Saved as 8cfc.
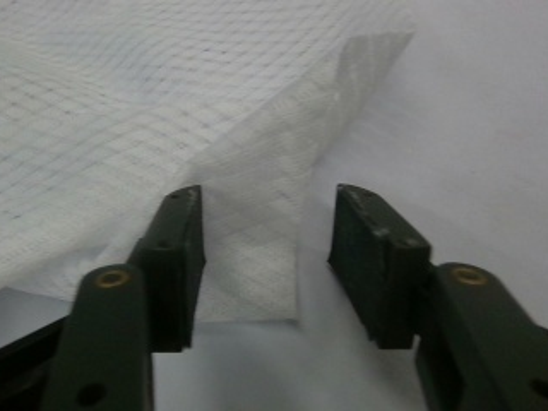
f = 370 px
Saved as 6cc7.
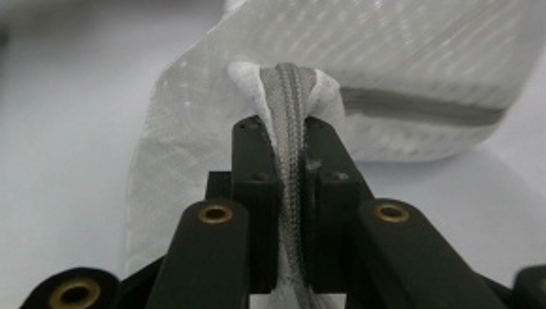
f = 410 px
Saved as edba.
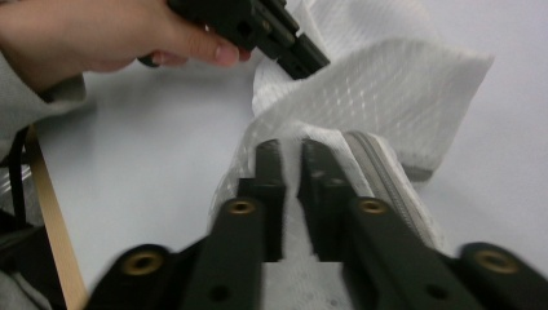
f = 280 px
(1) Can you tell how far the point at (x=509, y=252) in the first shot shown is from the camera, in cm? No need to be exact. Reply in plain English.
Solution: The point at (x=509, y=252) in the first shot shown is at a depth of 12 centimetres.
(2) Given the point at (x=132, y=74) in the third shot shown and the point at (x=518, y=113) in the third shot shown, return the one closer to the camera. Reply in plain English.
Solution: Of the point at (x=518, y=113) in the third shot shown and the point at (x=132, y=74) in the third shot shown, the one nearer the lens is the point at (x=518, y=113) in the third shot shown.
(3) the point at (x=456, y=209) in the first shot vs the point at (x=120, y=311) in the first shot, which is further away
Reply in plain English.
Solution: Of the point at (x=456, y=209) in the first shot and the point at (x=120, y=311) in the first shot, the camera is farther from the point at (x=456, y=209) in the first shot.
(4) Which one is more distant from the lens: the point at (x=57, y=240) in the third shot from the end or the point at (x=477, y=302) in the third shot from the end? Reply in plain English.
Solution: Out of the point at (x=57, y=240) in the third shot from the end and the point at (x=477, y=302) in the third shot from the end, the one further from the camera is the point at (x=57, y=240) in the third shot from the end.
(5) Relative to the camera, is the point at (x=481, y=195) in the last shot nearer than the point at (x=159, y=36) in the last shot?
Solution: Yes.
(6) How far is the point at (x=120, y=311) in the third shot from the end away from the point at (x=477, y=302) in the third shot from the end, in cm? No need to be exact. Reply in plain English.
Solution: A straight line from the point at (x=120, y=311) in the third shot from the end to the point at (x=477, y=302) in the third shot from the end would be 6 centimetres long.
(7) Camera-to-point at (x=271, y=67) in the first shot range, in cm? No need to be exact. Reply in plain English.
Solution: The camera sees the point at (x=271, y=67) in the first shot at a depth of 16 centimetres.
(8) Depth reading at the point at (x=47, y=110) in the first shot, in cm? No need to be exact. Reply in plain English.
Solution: Looking through the camera, the point at (x=47, y=110) in the first shot is about 15 centimetres away.
